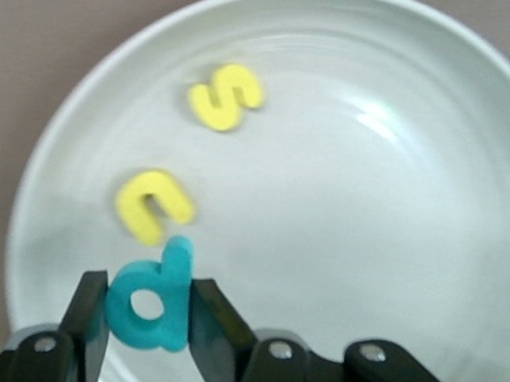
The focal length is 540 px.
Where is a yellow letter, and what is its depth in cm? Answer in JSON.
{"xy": [152, 184], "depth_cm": 19.0}
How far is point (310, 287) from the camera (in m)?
0.203
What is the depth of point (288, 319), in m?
0.204
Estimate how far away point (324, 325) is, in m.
0.205
